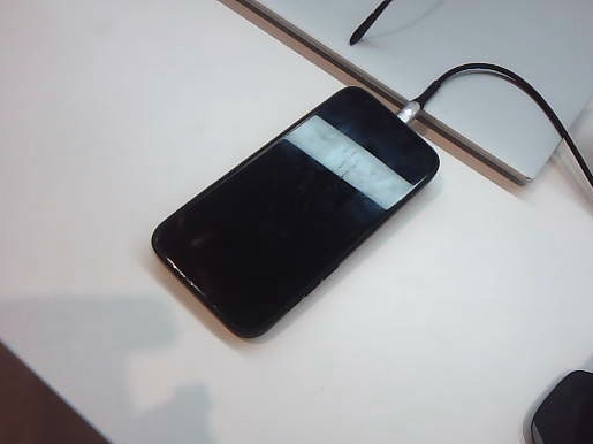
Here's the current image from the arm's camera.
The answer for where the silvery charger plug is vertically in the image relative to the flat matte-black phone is up.
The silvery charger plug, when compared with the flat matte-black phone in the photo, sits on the right.
